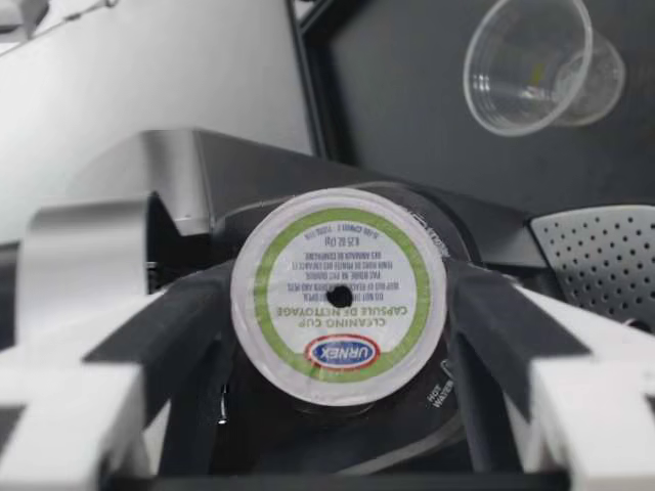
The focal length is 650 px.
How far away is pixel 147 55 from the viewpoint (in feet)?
1.950

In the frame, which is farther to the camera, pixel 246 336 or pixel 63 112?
pixel 63 112

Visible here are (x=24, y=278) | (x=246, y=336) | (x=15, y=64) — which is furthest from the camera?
(x=15, y=64)

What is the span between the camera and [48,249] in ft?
0.563

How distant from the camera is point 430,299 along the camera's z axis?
0.374 feet

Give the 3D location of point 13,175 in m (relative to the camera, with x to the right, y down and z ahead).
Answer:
(-0.269, -0.054, 0.525)

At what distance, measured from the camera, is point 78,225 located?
0.177 meters

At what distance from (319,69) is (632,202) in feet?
1.201

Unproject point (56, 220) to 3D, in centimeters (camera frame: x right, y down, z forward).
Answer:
(-8.0, -0.6, 17.9)

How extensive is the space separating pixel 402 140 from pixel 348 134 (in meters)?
0.078

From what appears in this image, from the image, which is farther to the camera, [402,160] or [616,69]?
[402,160]

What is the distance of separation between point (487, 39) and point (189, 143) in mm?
227

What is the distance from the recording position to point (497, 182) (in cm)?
48.5

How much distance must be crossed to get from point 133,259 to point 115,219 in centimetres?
1.5

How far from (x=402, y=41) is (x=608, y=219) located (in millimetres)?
271

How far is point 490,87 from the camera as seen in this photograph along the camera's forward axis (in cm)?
42.4

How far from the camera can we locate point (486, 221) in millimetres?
402

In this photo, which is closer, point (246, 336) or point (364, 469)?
point (246, 336)

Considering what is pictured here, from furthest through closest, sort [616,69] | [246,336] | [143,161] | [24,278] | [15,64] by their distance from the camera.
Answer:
[15,64] → [616,69] → [143,161] → [24,278] → [246,336]

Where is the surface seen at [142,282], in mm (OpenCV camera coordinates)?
(-53, 10, 168)

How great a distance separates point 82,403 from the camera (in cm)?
6.2

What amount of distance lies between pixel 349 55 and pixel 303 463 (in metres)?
0.503

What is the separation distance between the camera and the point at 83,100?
560mm
